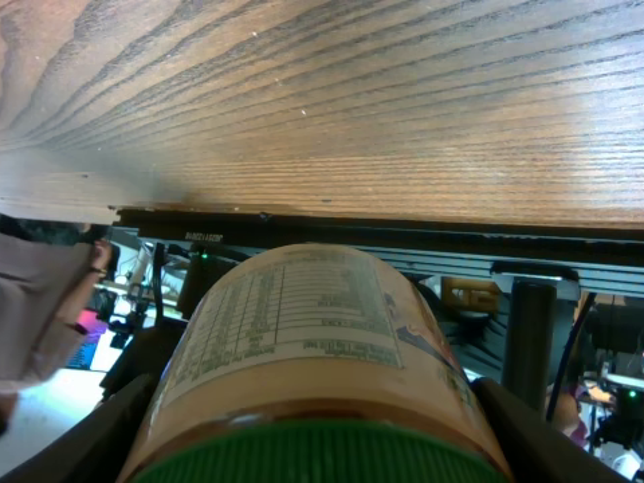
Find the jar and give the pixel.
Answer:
[303, 334]

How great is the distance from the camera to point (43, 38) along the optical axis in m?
0.175

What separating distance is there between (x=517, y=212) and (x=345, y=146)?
0.315 feet

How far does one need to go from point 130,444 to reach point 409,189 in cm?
18.4

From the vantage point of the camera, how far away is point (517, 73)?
0.129 meters

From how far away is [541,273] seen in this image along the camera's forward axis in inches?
9.32

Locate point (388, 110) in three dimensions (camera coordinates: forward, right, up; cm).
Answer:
(16.4, 2.5, 5.0)

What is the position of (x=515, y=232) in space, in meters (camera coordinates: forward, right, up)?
(0.239, 0.108, 0.005)

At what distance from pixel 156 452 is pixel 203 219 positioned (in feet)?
1.083

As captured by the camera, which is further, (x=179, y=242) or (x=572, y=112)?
(x=179, y=242)

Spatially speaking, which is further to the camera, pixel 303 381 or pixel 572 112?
pixel 572 112

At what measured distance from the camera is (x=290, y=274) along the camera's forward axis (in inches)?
3.65

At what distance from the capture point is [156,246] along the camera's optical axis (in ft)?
1.292

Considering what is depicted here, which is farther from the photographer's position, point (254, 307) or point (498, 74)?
point (498, 74)

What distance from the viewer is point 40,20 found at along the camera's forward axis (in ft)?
0.536

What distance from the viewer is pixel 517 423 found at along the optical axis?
0.236 ft

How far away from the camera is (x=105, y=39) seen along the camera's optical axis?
165mm

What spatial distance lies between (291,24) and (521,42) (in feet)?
0.219
